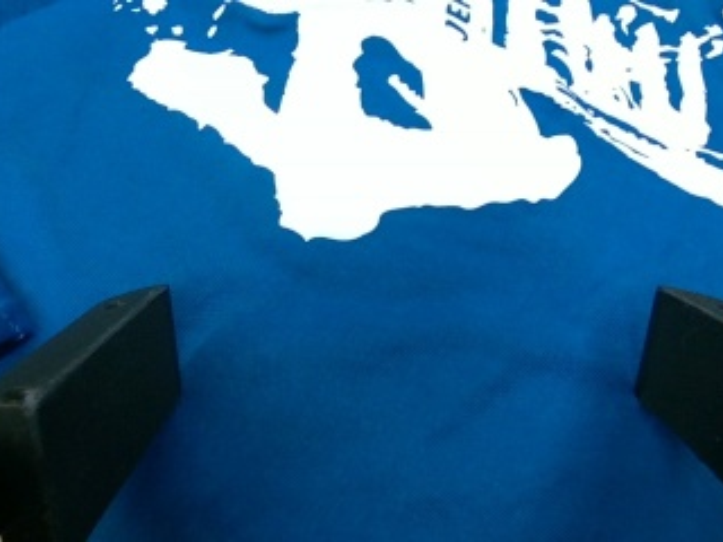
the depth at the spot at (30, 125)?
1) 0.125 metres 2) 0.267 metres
1
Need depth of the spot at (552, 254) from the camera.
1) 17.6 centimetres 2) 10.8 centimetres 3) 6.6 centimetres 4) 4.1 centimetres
2
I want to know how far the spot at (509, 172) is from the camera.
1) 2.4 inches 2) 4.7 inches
2
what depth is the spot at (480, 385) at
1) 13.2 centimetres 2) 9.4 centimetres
2
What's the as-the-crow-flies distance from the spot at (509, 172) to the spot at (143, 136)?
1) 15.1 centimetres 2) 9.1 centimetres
2
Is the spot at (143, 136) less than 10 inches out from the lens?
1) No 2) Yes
2
